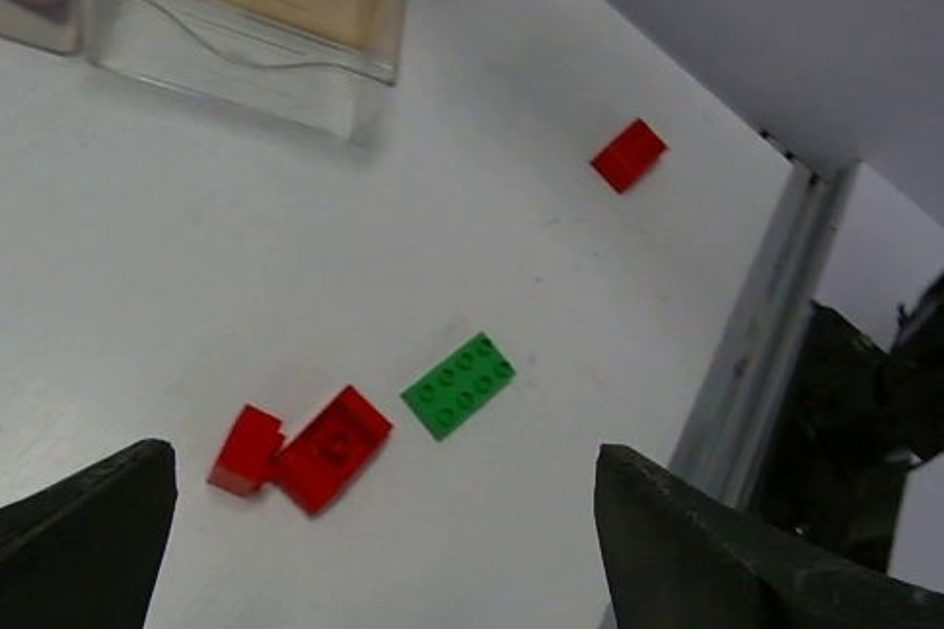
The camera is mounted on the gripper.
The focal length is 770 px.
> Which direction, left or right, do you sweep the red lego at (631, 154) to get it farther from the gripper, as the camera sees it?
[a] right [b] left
[a] right
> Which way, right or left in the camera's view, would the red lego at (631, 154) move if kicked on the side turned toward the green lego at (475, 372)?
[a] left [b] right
[b] right
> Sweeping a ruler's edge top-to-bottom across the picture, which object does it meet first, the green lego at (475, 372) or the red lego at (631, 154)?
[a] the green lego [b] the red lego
[b] the red lego
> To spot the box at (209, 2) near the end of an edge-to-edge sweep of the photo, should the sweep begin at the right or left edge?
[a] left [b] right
[b] right
